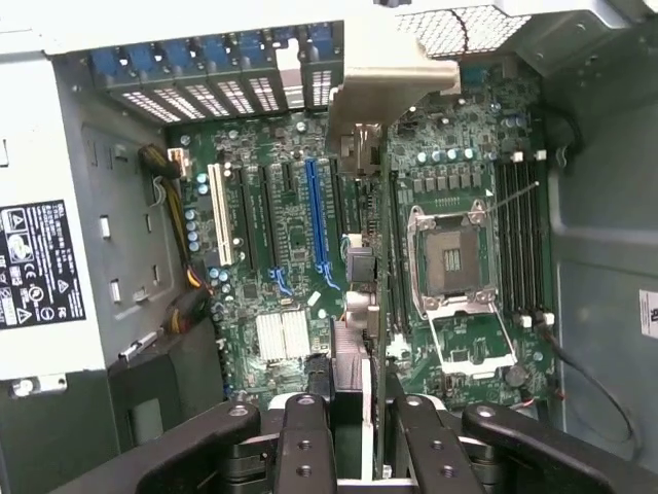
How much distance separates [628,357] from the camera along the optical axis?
0.286 m

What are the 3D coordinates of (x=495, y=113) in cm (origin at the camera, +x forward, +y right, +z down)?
(35.3, 14.7, -12.1)

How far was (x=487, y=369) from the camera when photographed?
0.322 meters

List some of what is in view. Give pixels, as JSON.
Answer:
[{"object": "gpu", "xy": [396, 87]}]

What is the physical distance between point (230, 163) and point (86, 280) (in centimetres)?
17.0

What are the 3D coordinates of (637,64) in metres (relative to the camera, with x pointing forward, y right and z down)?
(0.240, 0.186, -0.113)

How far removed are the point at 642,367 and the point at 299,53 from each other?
0.308 meters

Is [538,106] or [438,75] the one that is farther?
[538,106]

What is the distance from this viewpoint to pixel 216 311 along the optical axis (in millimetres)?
360

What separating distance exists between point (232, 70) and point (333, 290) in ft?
0.652

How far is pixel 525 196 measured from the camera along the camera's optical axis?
35.7 cm

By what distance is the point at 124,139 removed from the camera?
0.275m

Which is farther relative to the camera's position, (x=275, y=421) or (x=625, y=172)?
(x=625, y=172)

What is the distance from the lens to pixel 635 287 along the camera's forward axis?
272mm

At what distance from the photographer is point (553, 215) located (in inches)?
14.21

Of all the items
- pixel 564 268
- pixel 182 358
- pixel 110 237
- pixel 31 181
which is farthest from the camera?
pixel 564 268

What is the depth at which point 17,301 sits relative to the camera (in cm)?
21.4
